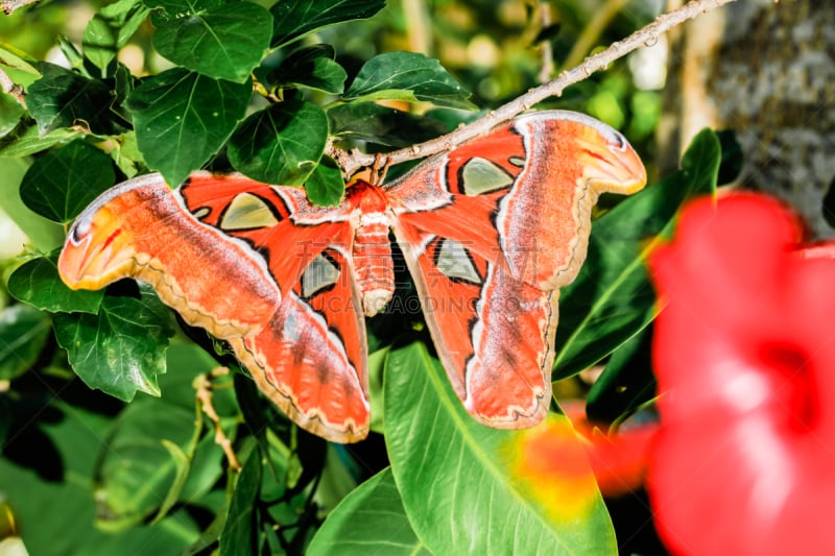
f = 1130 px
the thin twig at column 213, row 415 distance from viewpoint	45.2 cm
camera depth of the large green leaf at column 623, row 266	42.8 cm
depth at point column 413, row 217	39.8 cm
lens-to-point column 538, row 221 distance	37.6 cm
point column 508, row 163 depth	37.9 cm
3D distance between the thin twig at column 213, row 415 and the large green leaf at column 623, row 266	17.1 cm
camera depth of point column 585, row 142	36.7 cm
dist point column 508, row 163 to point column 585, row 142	2.7 cm
